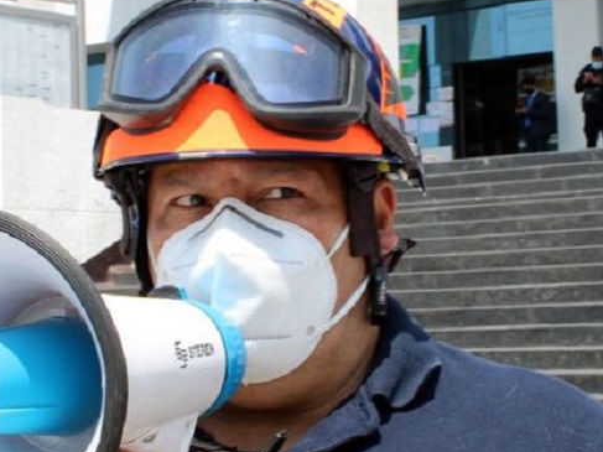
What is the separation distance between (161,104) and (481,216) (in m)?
13.2

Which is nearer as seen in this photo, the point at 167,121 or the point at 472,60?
the point at 167,121

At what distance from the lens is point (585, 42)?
75.7 ft

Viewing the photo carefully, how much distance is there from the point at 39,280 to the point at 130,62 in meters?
0.54

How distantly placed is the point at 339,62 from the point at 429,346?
1.15ft

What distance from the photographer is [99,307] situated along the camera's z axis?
126cm

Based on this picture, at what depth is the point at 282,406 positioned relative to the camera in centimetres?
180

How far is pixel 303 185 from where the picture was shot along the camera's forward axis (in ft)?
5.92

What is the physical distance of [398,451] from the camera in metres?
1.67

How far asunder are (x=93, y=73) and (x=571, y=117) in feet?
31.8

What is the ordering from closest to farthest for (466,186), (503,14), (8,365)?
(8,365) < (466,186) < (503,14)

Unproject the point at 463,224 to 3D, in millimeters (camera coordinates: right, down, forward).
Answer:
(1525, -13, 14565)

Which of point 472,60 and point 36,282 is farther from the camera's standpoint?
point 472,60

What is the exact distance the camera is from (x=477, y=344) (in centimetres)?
1195

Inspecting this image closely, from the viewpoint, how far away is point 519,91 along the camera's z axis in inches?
961

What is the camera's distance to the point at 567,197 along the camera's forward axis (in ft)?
47.9

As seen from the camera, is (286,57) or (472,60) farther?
(472,60)

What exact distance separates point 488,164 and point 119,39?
14.9 meters

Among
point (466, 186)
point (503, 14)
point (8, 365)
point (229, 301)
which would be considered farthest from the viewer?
point (503, 14)

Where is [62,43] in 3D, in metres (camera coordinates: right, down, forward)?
(-2.24, -1.71, 14.92)

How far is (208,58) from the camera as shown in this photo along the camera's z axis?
69.6 inches

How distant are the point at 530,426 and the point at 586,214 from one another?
1233 cm

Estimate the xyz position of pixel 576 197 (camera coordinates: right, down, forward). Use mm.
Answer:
(2579, -269, 14470)
